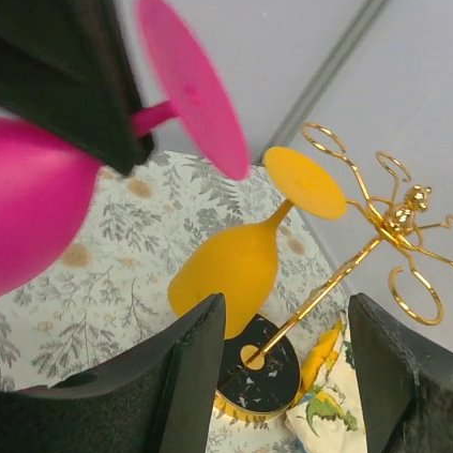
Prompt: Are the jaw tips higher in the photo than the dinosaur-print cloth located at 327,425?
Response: Yes.

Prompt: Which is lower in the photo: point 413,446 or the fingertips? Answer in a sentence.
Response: In the photo, point 413,446 appears lower than the fingertips.

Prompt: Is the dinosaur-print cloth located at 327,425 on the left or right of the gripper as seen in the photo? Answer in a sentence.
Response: To grasp the dinosaur-print cloth located at 327,425, the jaws have to slide right.

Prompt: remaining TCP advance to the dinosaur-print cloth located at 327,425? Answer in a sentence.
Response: In the pointing direction, the distance still to close between the jaws and the dinosaur-print cloth located at 327,425 is 7.6 cm.

